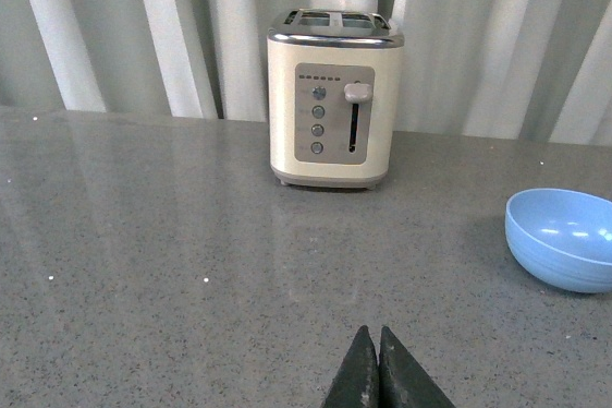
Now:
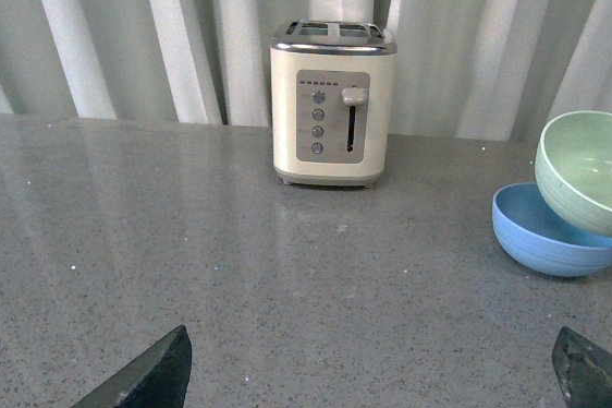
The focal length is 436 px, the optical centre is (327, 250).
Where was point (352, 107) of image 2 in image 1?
[355, 104]
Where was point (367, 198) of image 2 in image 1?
[370, 200]
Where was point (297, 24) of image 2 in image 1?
[297, 13]
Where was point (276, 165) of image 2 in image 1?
[273, 165]
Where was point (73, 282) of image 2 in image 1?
[49, 294]
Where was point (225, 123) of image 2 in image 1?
[221, 118]
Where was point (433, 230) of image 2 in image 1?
[441, 238]
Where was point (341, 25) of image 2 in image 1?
[344, 15]
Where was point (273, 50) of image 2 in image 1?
[271, 42]
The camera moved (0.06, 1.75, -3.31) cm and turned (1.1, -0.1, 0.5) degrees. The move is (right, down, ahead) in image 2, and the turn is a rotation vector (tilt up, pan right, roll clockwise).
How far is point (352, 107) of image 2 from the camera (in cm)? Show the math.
Same point in image 1: (355, 104)
Lens distortion: small
With the camera's turn undone = (355, 104) rotated by (-1.1, 0.1, -0.5) degrees = (354, 113)
Shift in y = 113 − 107 = 6 px, too small to triangulate
Estimated depth ≈ 51.2 cm
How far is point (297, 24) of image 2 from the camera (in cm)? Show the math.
Same point in image 1: (297, 13)
Lens distortion: small
With the camera's turn undone = (297, 13) rotated by (-1.1, 0.1, -0.5) degrees = (296, 24)
Shift in x = 296 − 297 = -1 px, too small to triangulate
Estimated depth ≈ 59.5 cm
